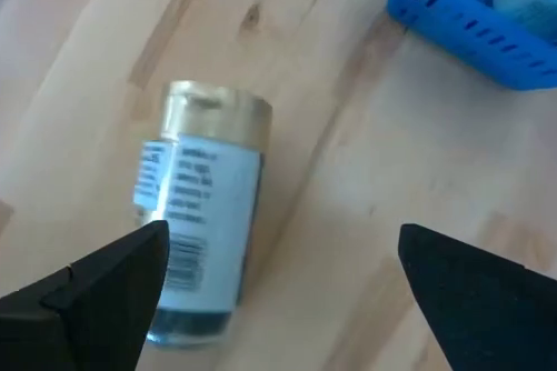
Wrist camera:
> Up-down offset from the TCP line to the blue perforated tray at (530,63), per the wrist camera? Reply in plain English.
Around 1.9 inches up, I think.
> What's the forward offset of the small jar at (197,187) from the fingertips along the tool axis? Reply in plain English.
1.6 inches along the approach axis.
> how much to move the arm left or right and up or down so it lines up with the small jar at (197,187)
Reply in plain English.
Just 1.3 inches left and 0.0 inches up.
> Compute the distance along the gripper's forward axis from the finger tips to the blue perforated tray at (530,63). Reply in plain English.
The blue perforated tray at (530,63) is 3.2 inches ahead.
